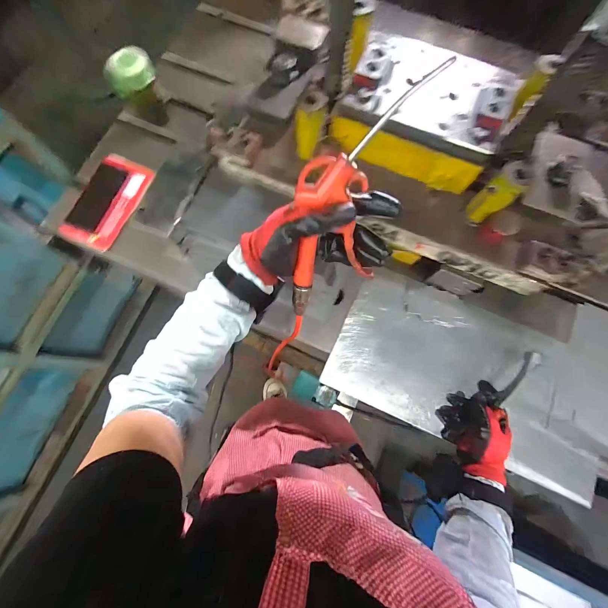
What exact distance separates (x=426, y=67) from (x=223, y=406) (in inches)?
50.92

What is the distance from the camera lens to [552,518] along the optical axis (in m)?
1.332

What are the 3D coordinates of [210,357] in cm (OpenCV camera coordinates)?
(-10.2, 5.8, 31.3)

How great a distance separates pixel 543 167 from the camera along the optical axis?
464 mm

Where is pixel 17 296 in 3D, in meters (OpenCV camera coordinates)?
(-0.903, -0.023, 0.911)

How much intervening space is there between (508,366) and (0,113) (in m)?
1.212

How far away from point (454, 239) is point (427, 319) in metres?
0.163

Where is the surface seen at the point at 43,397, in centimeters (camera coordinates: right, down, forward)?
(-100.5, 36.2, 111.6)

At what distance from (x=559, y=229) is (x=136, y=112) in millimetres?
863

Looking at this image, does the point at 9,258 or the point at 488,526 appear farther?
the point at 9,258

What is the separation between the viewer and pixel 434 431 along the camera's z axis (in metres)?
0.515

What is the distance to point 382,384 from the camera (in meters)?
0.537

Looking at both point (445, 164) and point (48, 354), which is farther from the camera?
point (48, 354)

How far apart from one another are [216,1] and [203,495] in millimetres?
1342

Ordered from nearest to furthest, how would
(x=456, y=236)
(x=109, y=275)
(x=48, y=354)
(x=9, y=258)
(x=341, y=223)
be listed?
(x=341, y=223) → (x=456, y=236) → (x=9, y=258) → (x=48, y=354) → (x=109, y=275)

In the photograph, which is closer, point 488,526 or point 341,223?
point 341,223

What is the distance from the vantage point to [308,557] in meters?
0.178

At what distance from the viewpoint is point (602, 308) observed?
58.9cm

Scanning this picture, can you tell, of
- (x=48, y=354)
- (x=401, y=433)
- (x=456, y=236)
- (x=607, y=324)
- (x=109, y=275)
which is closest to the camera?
(x=456, y=236)

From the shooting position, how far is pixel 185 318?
12.31 inches

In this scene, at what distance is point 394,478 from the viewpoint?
1.399m

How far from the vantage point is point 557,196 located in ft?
1.507

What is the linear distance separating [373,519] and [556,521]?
5.827ft
